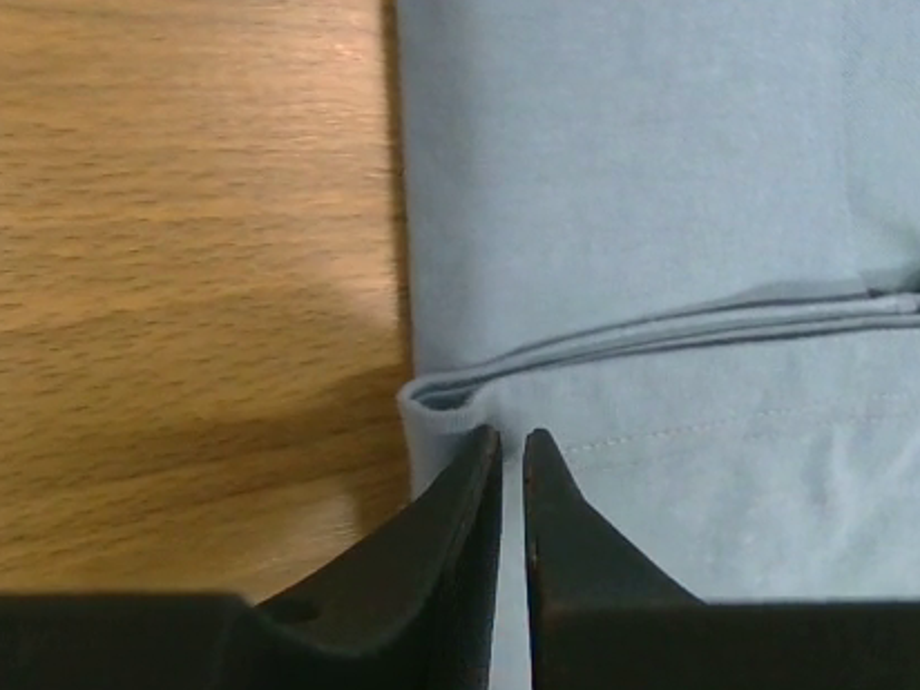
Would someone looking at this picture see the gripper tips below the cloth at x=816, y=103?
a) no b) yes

b

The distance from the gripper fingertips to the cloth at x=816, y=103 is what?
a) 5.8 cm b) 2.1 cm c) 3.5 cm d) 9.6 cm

d

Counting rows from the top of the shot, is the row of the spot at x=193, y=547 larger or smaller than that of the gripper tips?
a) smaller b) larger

b

